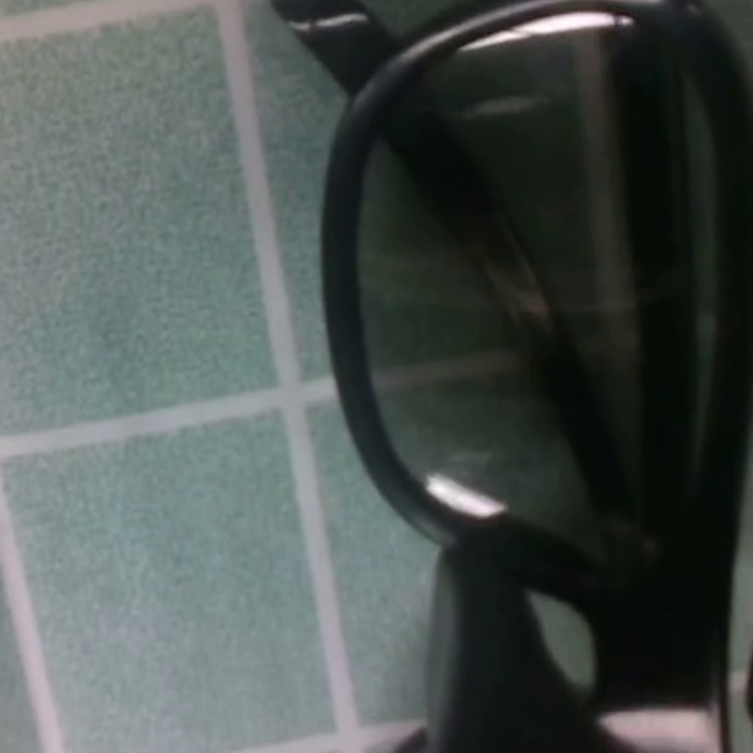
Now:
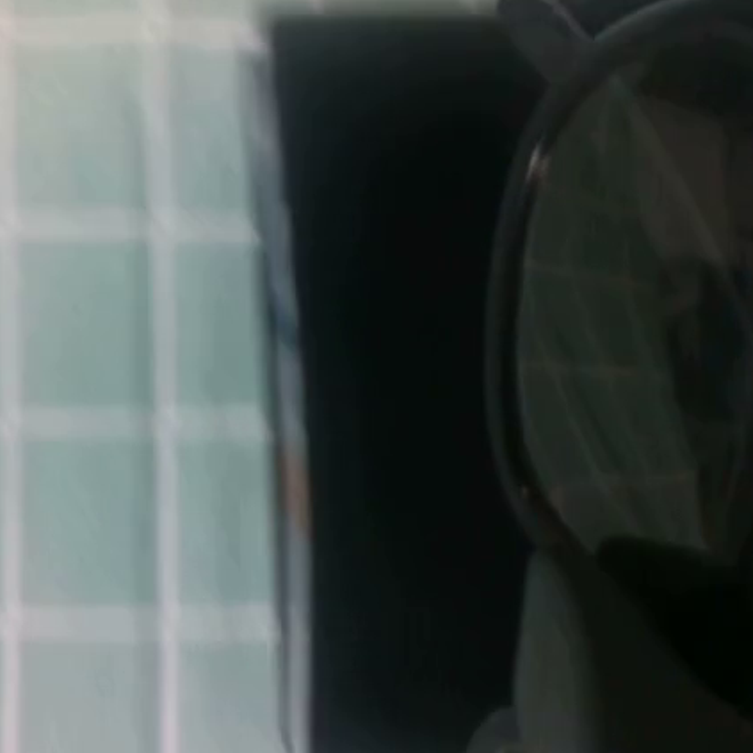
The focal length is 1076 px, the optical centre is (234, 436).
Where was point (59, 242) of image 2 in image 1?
out of view
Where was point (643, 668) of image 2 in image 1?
on the gripper
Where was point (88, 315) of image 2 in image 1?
out of view
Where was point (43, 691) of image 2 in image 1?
out of view
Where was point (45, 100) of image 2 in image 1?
out of view
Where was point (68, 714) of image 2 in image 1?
out of view
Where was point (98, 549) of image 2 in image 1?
out of view
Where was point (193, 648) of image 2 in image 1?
out of view
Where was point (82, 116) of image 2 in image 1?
out of view
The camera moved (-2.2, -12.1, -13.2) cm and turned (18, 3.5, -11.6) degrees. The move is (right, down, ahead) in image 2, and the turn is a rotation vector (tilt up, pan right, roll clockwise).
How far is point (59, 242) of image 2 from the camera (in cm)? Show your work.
Match in image 1: out of view, so can't triangulate
Estimated depth ≈ 28.1 cm
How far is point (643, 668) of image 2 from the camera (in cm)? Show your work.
Match in image 1: it moves with the camera, so can't triangulate
Estimated depth ≈ 8.2 cm
